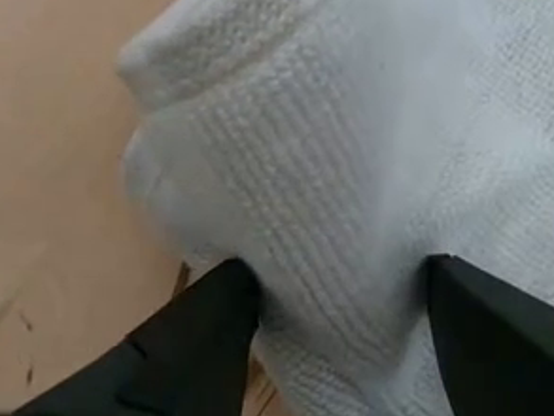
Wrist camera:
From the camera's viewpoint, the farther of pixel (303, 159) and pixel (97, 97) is pixel (97, 97).
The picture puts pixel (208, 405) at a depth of 7.8 cm.
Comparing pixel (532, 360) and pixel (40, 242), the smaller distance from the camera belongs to pixel (532, 360).
